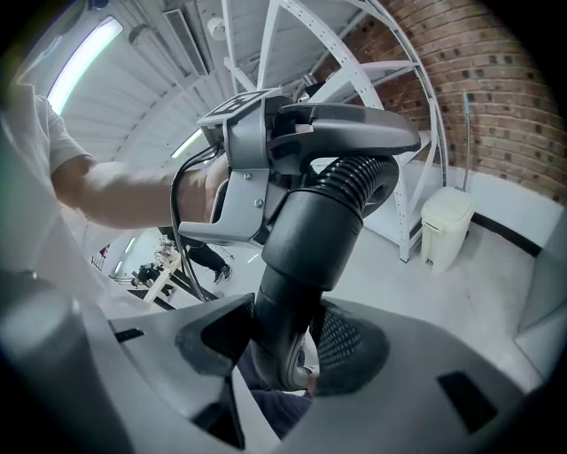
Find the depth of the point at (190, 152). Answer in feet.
12.2
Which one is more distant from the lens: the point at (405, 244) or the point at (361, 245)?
point at (361, 245)
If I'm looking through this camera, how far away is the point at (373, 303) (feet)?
2.1
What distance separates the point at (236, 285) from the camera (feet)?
5.6
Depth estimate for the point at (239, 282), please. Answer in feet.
5.6
